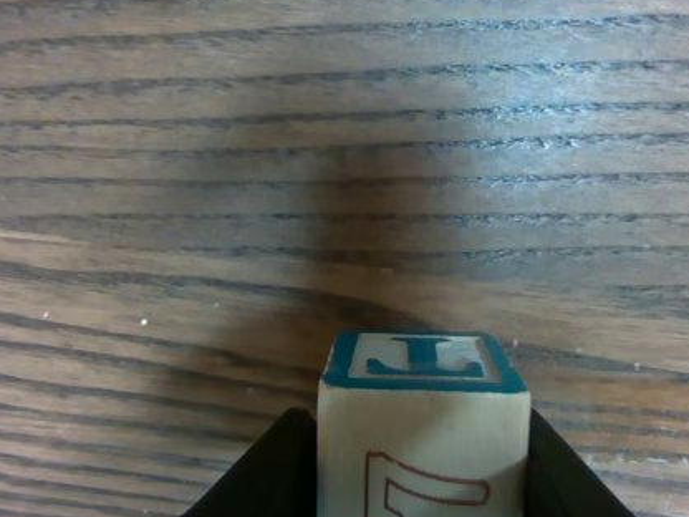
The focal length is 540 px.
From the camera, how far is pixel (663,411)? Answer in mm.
100
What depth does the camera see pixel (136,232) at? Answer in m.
0.106
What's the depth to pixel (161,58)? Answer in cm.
10.1
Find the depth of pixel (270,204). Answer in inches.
4.0
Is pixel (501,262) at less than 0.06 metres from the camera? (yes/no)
no
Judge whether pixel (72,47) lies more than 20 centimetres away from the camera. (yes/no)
no
